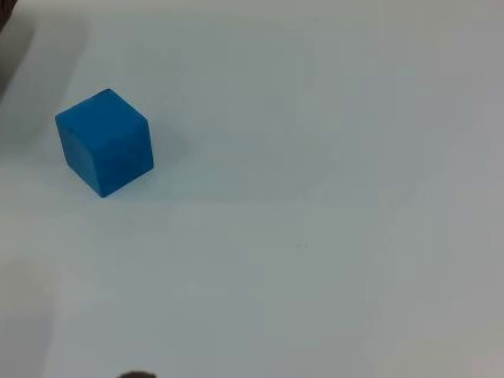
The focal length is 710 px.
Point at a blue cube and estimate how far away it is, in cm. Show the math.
Position in the image: (104, 142)
Endpoints: (84, 99), (129, 182)
Size in the image = sqrt((129 - 84)**2 + (182 - 99)**2) = 94 px
True size ~ 6.9 cm
Distance from the camera = focal length * true size / size in the image = 710 * 6.9 / 94 = 52.1 cm
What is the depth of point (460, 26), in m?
0.64
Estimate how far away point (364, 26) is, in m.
0.64
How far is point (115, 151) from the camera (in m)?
0.51
